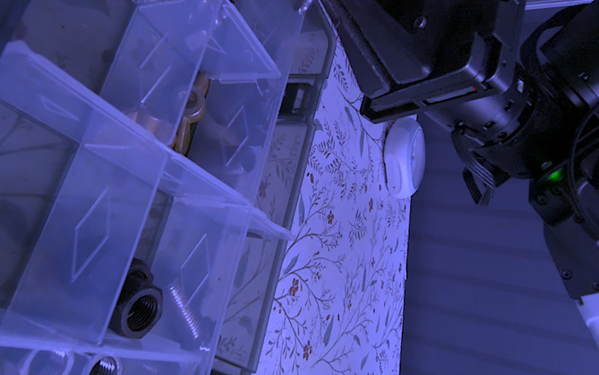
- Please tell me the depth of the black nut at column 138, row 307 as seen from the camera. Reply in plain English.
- It's about 21.2 centimeters away.
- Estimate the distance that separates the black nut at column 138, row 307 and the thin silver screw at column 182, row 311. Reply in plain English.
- ~2.1 centimeters
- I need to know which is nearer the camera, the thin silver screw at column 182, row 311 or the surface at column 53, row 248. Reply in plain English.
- The closer one is the surface at column 53, row 248.
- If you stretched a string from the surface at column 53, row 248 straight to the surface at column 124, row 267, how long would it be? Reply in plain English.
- Roughly 4.3 centimeters in a straight line.
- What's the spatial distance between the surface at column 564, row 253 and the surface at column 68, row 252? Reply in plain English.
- Close to 28.3 centimeters.
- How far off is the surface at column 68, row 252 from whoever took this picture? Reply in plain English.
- I'd say 17.2 centimeters.
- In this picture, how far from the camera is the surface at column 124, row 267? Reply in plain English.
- The surface at column 124, row 267 sits about 15.7 centimeters away.
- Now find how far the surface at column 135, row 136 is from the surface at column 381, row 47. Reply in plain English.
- About 13.2 centimeters.
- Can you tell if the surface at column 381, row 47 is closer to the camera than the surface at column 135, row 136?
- No.
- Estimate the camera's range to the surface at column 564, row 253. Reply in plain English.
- Approximately 27.9 centimeters.
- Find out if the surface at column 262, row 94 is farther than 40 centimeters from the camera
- No.
